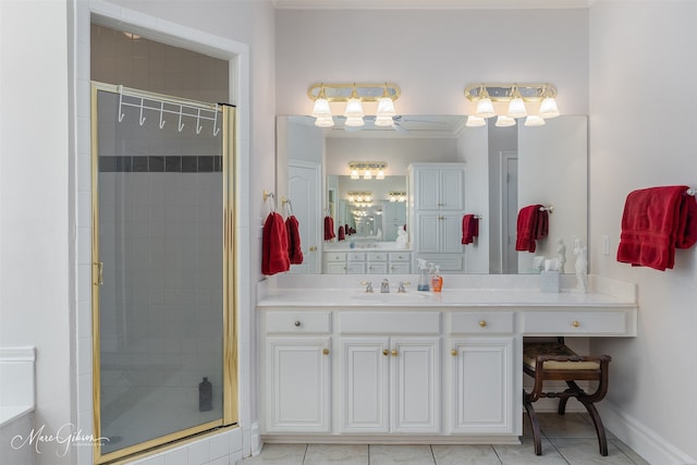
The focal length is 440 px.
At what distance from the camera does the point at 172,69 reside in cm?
223

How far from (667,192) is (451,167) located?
49.1 inches

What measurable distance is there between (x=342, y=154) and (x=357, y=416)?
1.66 m

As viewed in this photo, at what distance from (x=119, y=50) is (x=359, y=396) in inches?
83.9

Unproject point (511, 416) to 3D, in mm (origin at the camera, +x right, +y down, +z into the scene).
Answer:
(909, 1028, 2445)

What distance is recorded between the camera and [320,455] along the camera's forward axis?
7.93 feet

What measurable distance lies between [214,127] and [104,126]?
536mm

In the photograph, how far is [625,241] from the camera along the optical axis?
2.27 m

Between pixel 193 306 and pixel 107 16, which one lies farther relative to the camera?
pixel 193 306

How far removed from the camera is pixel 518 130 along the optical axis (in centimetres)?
295

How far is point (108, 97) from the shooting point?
197 centimetres

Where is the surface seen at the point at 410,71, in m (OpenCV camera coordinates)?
(0.41, -1.08, 2.95)

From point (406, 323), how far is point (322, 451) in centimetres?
86

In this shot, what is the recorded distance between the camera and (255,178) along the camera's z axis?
98.4 inches

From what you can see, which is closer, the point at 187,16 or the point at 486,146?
the point at 187,16

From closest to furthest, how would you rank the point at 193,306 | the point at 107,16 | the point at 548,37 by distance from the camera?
1. the point at 107,16
2. the point at 193,306
3. the point at 548,37

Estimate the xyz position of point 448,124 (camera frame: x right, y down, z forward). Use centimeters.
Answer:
(67, -73, 295)

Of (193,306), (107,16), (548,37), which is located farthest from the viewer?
(548,37)

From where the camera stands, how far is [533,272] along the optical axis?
296 centimetres

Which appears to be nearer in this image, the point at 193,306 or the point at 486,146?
the point at 193,306

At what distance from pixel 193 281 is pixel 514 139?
2.22 m

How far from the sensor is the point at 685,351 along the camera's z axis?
6.76ft

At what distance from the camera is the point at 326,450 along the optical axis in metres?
2.47
